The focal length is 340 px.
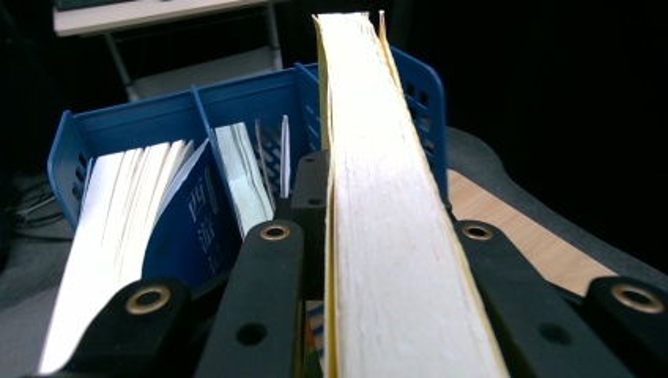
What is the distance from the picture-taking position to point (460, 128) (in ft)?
4.838

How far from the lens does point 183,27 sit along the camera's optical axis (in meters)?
1.659

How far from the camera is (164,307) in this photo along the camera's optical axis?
60 millimetres

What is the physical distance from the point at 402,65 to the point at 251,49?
181.5 cm

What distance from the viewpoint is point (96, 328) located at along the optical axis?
55mm

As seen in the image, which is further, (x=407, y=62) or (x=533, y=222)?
(x=533, y=222)

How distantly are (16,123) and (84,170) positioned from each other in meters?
1.570

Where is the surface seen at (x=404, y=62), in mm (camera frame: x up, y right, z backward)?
(104, 57, -278)

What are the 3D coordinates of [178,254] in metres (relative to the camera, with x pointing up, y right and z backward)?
(-0.040, -0.097, -0.212)

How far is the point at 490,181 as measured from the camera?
1.281 m

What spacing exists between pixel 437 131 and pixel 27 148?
1803 millimetres

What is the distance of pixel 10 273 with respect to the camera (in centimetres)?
125.6

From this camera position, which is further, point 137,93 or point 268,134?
point 137,93

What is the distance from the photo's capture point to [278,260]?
6.8cm

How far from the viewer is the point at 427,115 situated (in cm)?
27.2

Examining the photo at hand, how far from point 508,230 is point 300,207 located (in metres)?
0.484

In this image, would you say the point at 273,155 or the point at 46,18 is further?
the point at 46,18
